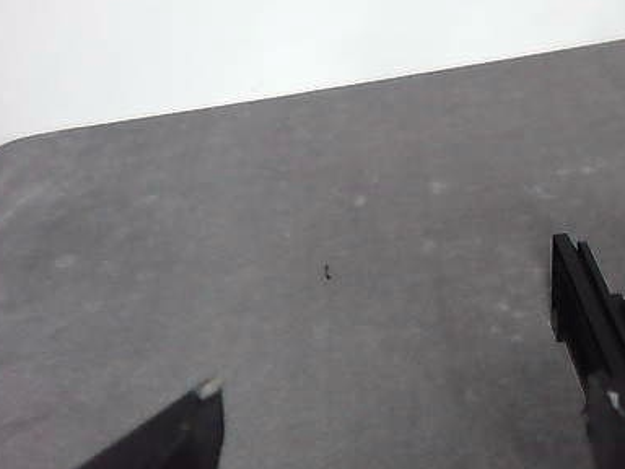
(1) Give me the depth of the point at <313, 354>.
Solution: 48.5cm
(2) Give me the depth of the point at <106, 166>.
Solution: 72.3cm
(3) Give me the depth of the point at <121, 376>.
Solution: 50.6cm
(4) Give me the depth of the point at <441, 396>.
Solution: 43.6cm
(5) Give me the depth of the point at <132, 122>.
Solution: 78.3cm
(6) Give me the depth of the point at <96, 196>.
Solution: 68.5cm
